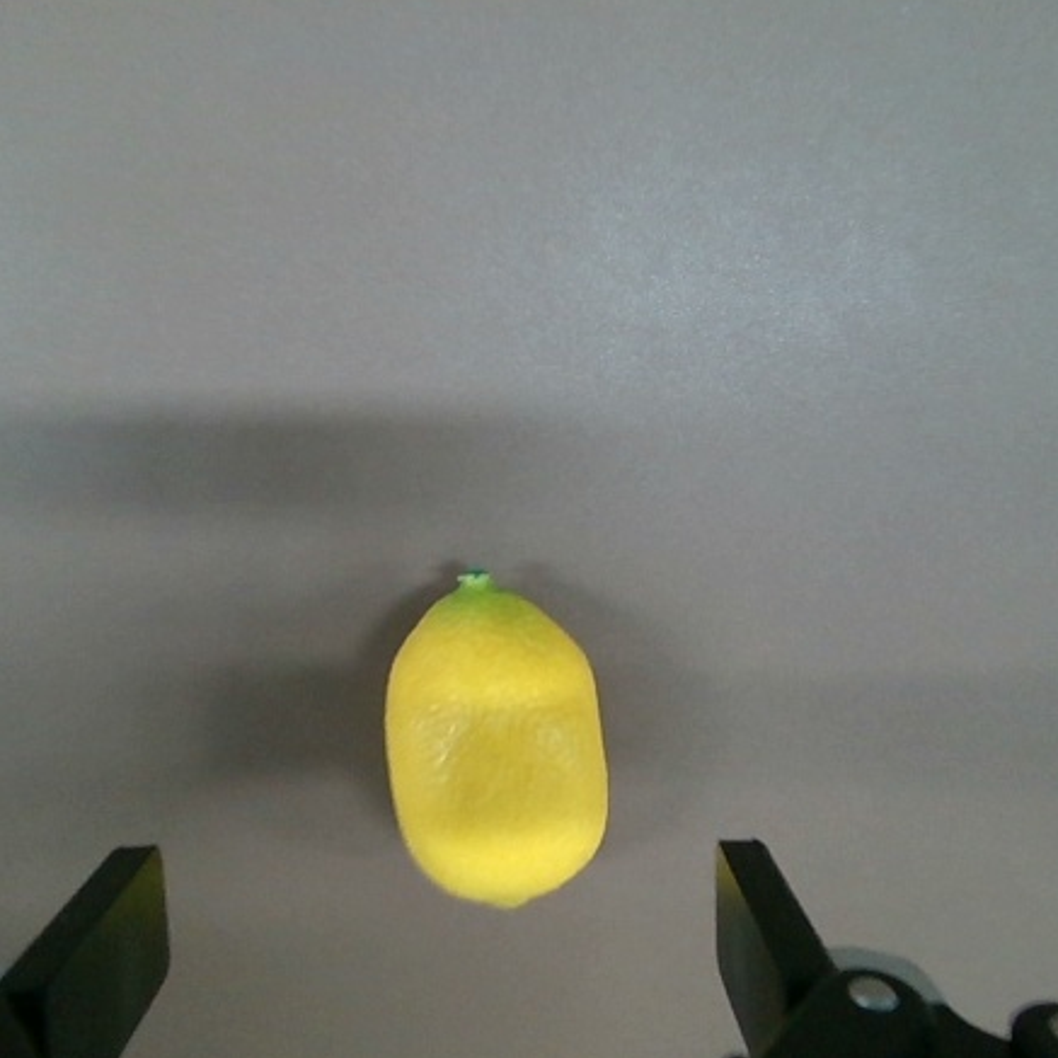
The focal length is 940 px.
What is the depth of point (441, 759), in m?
0.239
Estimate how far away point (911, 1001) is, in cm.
10.3
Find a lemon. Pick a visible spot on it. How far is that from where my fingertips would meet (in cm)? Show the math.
Where the fingertips would meet: pixel (443, 855), depth ≈ 16.4 cm
Lemon: pixel (495, 746), depth ≈ 23.6 cm
Forward = object depth − fingertip depth = 23.6 − 16.4 = 7.2 cm
Right of the fingertips ≈ 0.8 cm
Down from the fingertips ≈ -0.1 cm
Straight-line distance = √(forward² + right² + down²) = √(7.2² + 0.8² + (-0.1)²) = 7.2 cm
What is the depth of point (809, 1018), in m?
0.101
